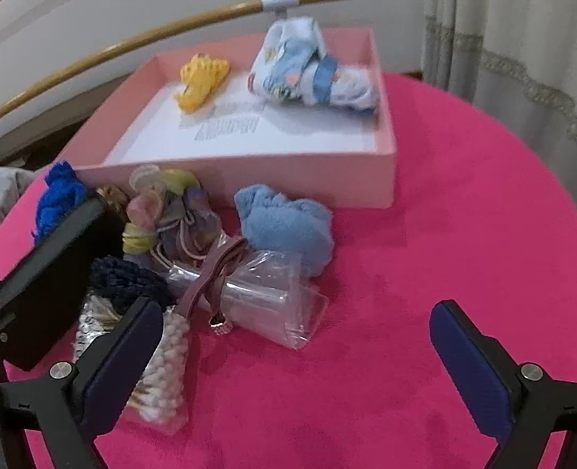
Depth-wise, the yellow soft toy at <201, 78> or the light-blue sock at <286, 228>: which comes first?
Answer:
The light-blue sock.
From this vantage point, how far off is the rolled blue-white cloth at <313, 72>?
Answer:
24.2 centimeters.
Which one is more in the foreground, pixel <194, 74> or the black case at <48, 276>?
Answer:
The black case at <48, 276>.
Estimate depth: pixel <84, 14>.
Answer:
95.8 centimeters.
